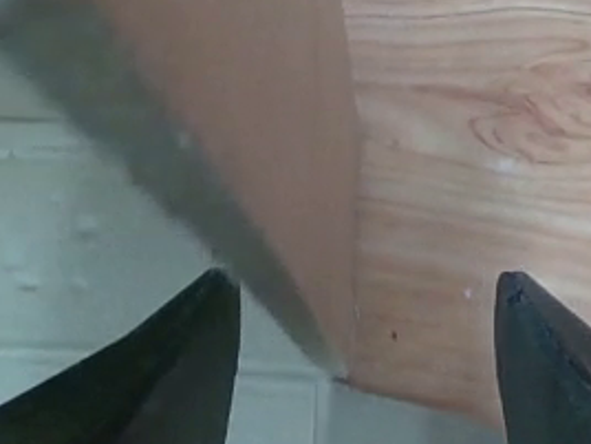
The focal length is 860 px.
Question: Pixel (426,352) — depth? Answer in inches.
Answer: 8.0 inches

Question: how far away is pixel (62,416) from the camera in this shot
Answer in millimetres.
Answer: 89 millimetres

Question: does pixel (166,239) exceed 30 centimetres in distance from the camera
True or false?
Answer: false

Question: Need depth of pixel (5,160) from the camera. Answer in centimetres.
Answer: 22.4 centimetres

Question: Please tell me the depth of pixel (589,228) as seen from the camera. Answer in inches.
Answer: 8.0 inches

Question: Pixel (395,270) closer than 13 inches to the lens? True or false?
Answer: true

